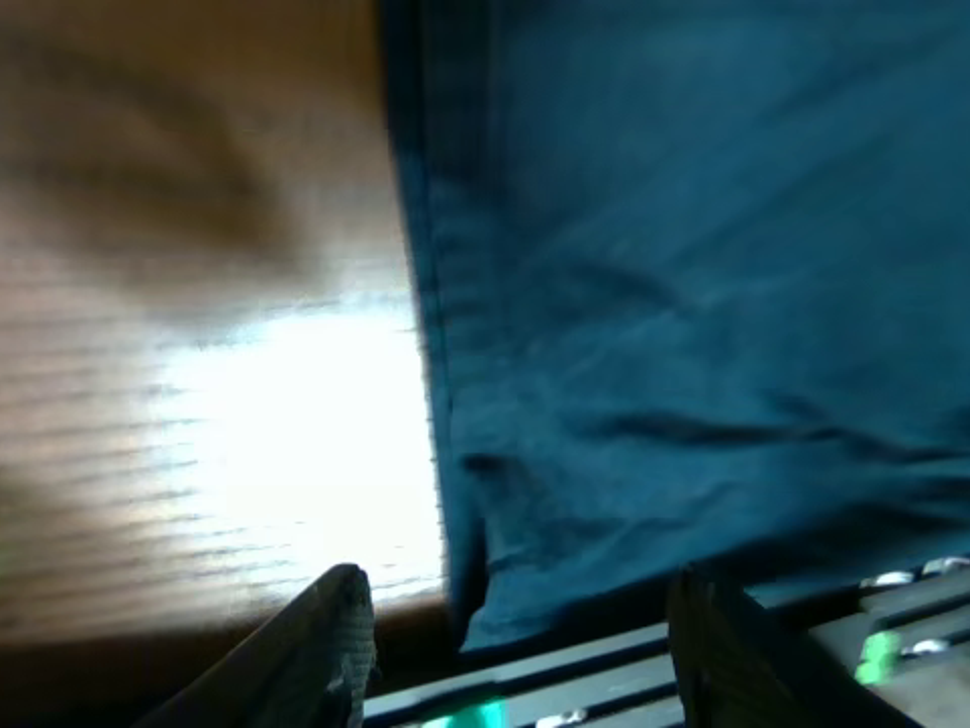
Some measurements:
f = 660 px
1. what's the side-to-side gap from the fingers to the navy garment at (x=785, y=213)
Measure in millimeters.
66 millimeters to the right.
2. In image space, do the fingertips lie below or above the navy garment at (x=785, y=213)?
Below.
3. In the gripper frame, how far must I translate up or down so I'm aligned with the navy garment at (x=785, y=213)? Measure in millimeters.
35 millimeters up.
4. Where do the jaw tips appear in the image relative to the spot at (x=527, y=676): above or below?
Above.
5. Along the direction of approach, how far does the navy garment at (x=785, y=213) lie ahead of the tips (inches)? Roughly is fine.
4 inches.
